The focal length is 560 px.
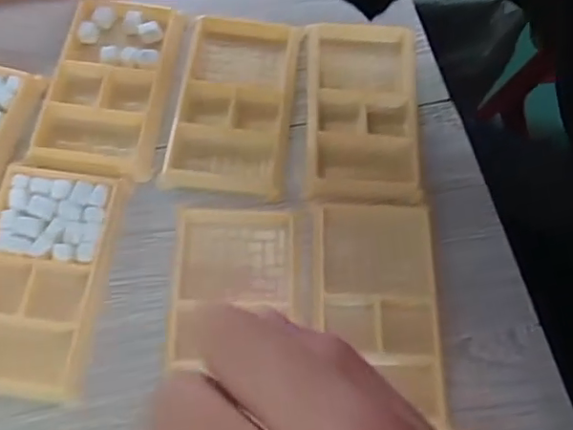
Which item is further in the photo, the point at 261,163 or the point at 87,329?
the point at 261,163

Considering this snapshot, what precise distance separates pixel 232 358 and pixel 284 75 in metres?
0.28

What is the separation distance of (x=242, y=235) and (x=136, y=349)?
9.2 cm

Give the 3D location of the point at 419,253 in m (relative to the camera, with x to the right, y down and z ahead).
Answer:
(0.081, 0.024, 0.341)

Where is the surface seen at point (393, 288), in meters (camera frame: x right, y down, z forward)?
(0.064, 0.044, 0.332)

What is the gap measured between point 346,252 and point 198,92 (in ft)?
0.48

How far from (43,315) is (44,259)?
3.2 centimetres

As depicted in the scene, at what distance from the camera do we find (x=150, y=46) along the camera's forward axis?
39.9cm

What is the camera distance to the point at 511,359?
0.33m

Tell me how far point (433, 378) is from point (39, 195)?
0.844ft

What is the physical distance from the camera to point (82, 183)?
0.34 meters

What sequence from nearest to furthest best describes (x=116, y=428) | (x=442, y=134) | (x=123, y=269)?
(x=116, y=428) → (x=123, y=269) → (x=442, y=134)

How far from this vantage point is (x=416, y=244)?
1.121 feet

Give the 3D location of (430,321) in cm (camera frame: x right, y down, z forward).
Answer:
(8.5, 6.3, 32.8)

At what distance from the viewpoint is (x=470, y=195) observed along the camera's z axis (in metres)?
0.37

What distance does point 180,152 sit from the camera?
35.6 cm

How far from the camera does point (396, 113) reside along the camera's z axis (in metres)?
0.39

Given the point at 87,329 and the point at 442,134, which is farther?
the point at 442,134

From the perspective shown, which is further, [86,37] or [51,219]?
[86,37]

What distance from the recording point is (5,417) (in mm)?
301

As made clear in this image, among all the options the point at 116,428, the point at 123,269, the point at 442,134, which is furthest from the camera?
the point at 442,134

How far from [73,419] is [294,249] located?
0.515 feet

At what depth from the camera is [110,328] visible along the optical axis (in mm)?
319
